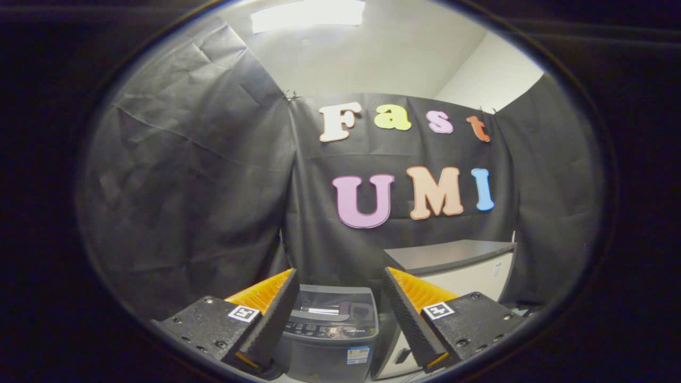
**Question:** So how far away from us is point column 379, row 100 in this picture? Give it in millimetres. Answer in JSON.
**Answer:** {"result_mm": 957}

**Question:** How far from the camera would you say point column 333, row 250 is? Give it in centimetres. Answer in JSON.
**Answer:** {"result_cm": 84.0}

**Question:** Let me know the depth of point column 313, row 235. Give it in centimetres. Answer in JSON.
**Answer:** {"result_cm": 84.8}

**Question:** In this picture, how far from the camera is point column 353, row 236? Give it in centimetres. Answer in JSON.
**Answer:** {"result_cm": 84.1}

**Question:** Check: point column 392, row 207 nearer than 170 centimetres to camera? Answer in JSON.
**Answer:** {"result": true}

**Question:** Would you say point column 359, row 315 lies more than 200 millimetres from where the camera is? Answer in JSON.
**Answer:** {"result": true}

